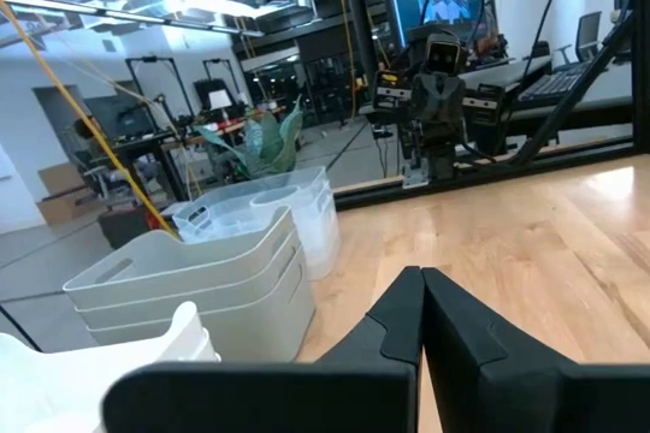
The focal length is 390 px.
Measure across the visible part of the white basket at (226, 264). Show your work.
Real size ≈ 20.0 cm
Edges: (69, 280), (284, 241)
Size in pixels = √((284 - 69)² + (280 - 241)²) = 219 px
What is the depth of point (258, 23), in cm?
446.3
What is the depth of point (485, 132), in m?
0.992
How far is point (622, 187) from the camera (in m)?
0.578
